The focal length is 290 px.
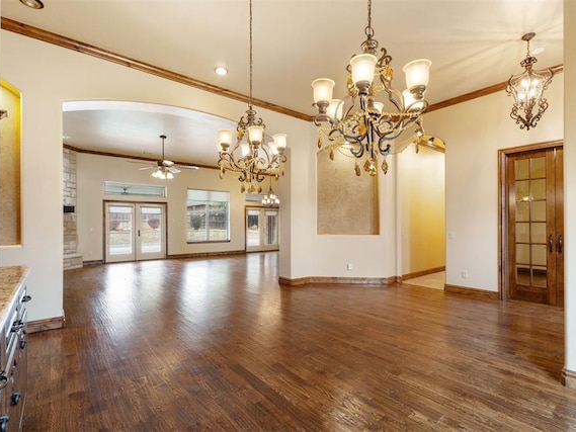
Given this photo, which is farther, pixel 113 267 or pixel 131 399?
pixel 113 267

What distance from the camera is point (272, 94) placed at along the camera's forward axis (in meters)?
5.20

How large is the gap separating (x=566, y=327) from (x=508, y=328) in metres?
1.44

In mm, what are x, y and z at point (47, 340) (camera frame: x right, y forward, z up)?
(-2662, 3313, -1378)

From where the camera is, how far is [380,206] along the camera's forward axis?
6229 millimetres

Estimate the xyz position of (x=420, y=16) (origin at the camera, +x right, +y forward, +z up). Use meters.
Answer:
(1.46, 3.20, 2.20)

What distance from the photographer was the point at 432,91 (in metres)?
5.03

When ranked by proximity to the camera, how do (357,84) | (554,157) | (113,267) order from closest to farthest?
1. (357,84)
2. (554,157)
3. (113,267)

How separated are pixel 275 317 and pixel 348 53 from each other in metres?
3.73

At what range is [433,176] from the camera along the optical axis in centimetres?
750

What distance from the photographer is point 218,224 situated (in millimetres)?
11960

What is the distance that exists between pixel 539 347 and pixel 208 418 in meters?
3.34

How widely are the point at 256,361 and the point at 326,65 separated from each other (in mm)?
3913

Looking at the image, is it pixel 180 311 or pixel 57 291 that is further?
pixel 180 311

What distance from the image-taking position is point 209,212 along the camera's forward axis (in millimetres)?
11772

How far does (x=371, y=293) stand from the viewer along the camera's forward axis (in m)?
5.38

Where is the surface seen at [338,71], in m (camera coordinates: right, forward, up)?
(0.76, 4.37, 2.16)

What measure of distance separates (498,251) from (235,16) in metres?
5.24

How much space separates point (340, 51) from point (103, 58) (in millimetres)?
3138

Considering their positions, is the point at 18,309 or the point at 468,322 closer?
the point at 18,309

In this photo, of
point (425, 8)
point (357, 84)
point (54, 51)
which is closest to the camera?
point (357, 84)

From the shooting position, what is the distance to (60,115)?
371 cm

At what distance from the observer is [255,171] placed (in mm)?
4771
